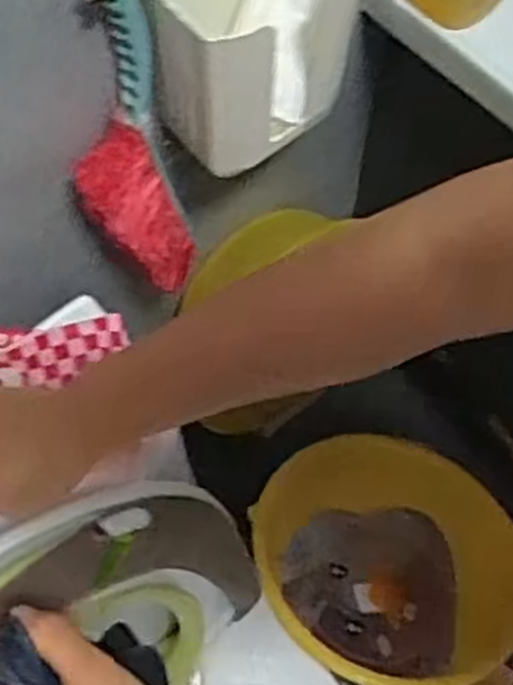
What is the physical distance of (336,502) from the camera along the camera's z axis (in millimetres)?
1146

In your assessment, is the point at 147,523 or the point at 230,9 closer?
the point at 147,523

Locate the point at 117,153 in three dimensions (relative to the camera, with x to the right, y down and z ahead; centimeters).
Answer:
(-10.1, -13.6, 62.5)

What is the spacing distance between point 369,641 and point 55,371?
586mm

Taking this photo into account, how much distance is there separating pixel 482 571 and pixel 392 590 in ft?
0.347

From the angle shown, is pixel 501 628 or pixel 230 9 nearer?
pixel 230 9

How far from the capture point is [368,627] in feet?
3.447

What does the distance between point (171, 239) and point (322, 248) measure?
0.343m

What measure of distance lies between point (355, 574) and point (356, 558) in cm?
1.9

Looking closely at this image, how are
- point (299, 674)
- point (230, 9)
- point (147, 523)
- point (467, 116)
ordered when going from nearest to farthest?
1. point (147, 523)
2. point (230, 9)
3. point (467, 116)
4. point (299, 674)

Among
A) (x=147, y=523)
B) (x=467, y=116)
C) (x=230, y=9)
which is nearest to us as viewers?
(x=147, y=523)

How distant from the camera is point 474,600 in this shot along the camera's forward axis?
3.500 feet

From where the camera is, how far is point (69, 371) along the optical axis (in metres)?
0.621

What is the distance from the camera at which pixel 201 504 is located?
2.131 feet

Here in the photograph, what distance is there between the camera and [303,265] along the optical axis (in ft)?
1.431

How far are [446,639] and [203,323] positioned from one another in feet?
2.404

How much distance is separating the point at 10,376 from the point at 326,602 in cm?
57.7

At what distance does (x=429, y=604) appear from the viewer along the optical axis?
1072 millimetres

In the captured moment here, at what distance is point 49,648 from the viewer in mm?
417

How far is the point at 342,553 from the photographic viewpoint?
109.9 cm

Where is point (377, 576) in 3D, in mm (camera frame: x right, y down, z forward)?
(140, 270, 1086)

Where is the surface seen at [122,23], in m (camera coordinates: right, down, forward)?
(-0.087, -0.208, 0.554)
